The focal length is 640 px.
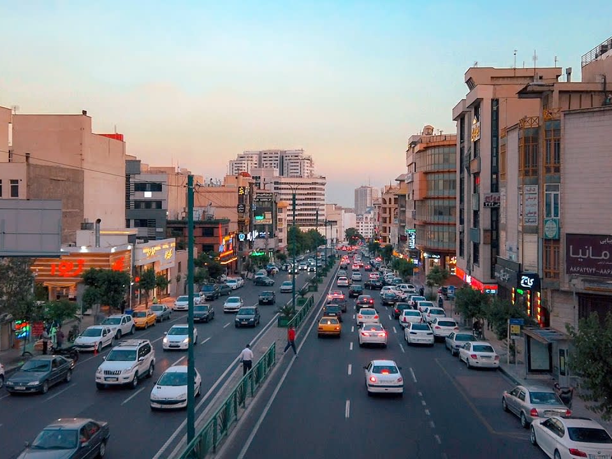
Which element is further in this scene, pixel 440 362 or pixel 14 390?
pixel 440 362

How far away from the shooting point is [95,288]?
44.8m

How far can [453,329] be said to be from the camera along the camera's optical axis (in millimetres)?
39756

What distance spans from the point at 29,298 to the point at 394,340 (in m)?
21.0

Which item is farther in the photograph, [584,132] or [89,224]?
[89,224]

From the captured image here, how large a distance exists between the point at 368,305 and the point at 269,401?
113 ft

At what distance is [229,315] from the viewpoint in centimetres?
5203

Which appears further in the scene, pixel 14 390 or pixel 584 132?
pixel 584 132

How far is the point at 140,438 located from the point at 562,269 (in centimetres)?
2555

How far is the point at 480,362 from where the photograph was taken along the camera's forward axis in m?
29.6

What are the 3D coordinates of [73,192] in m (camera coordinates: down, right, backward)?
(-3.48, -21.63, -60.77)

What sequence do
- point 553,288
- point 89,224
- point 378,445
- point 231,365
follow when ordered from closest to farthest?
1. point 378,445
2. point 231,365
3. point 553,288
4. point 89,224

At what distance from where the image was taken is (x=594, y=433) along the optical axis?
1531 cm

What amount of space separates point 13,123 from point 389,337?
48445 millimetres

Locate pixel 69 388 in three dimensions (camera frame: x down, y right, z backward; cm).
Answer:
(611, -904, -2498)

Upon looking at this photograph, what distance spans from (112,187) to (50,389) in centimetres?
4974

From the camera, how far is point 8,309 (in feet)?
104

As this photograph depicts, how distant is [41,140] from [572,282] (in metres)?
55.2

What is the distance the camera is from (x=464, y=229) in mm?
62964

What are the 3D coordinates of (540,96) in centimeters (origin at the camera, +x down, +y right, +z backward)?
(-942, 1660, -4411)

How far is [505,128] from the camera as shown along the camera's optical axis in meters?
44.7

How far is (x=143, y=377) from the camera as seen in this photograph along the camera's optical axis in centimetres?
2594

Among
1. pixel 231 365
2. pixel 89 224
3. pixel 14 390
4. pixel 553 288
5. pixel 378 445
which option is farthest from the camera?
pixel 89 224
